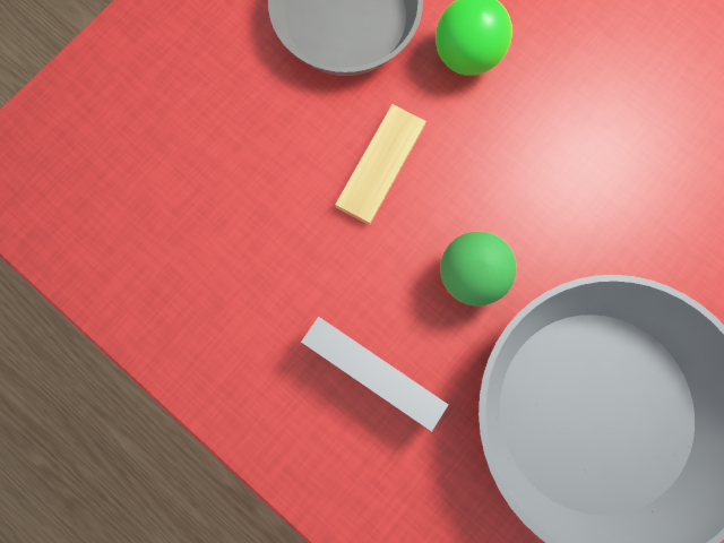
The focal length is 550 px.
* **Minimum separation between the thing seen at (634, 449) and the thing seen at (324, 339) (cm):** 1.5
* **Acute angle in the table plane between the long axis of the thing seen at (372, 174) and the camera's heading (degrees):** 27
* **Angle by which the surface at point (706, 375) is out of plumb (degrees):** 31
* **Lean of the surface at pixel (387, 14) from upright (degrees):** 90
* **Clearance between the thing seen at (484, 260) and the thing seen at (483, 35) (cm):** 9.4
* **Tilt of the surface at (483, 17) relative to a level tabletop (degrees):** 8
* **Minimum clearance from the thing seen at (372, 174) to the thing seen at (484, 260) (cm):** 4.5
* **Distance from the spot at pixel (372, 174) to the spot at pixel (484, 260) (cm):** 8.5
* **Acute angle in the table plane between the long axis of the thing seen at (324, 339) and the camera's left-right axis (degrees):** 34
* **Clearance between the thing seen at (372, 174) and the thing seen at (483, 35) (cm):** 3.3
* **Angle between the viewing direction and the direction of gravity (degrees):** 10
